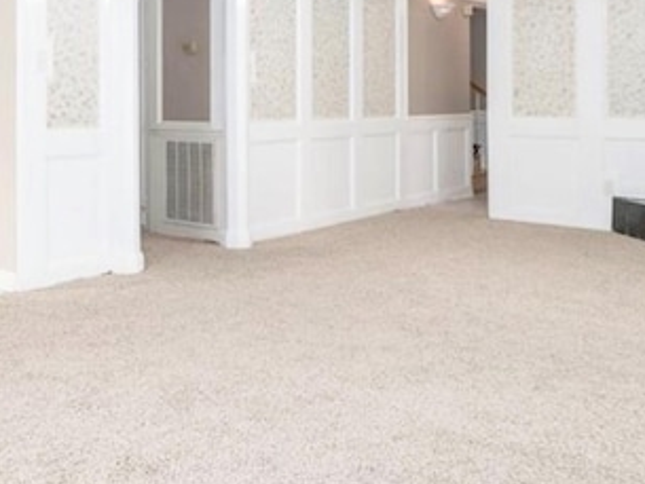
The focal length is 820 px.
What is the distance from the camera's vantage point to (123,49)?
498 centimetres

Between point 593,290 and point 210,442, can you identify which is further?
point 593,290

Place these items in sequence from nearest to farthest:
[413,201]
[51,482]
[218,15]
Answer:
[51,482] < [218,15] < [413,201]

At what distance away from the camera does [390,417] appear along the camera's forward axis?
283 centimetres

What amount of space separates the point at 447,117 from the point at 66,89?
5228mm

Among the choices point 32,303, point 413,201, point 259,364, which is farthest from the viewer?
point 413,201

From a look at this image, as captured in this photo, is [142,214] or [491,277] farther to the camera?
[142,214]

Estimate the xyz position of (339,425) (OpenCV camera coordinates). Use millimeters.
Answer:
(43, 586, 2737)

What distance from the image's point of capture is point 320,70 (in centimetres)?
705

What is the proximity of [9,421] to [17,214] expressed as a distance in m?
2.23

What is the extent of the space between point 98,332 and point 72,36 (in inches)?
79.3

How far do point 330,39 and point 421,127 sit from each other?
1866 millimetres

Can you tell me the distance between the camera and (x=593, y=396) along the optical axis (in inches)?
124

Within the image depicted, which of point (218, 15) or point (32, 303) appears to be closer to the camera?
point (32, 303)

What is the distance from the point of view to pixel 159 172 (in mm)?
6690

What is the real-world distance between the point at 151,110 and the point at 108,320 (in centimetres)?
314

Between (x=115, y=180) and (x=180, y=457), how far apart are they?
2.99 m

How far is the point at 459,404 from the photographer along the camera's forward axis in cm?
299

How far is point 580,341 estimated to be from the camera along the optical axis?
389cm

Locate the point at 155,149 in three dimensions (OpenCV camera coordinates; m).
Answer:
(-1.39, -0.77, 6.68)

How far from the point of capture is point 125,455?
2.41 m

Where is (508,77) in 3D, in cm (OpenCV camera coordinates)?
(166, -151, 773)

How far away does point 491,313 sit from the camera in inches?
171
